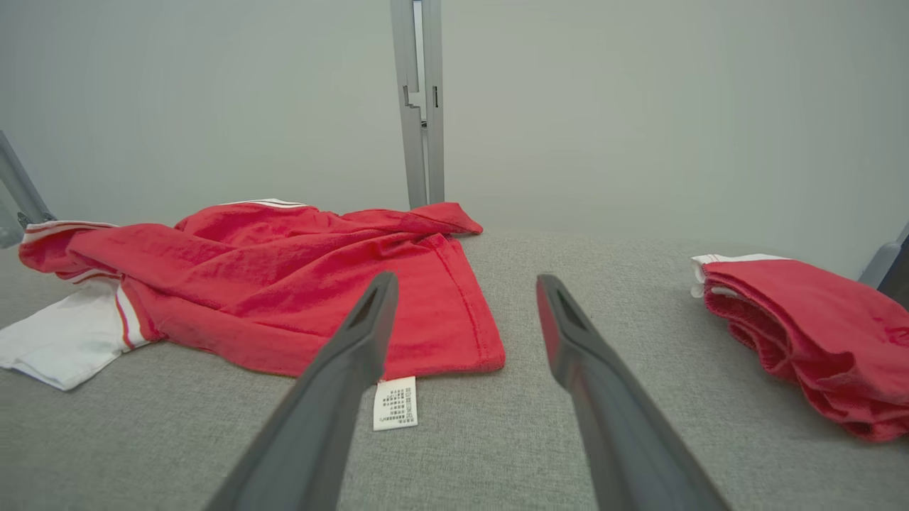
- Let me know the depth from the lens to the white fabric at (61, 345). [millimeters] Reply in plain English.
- The range from the camera to the white fabric at (61, 345) is 256 mm.
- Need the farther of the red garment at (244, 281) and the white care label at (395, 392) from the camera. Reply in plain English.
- Between the red garment at (244, 281) and the white care label at (395, 392), the one lying at greater depth is the red garment.
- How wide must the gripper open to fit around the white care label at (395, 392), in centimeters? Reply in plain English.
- Measured across, the white care label at (395, 392) comes to 2.6 cm.
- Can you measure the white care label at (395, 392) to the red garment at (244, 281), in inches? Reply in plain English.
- The 3D distance between the white care label at (395, 392) and the red garment at (244, 281) comes to 6.6 in.
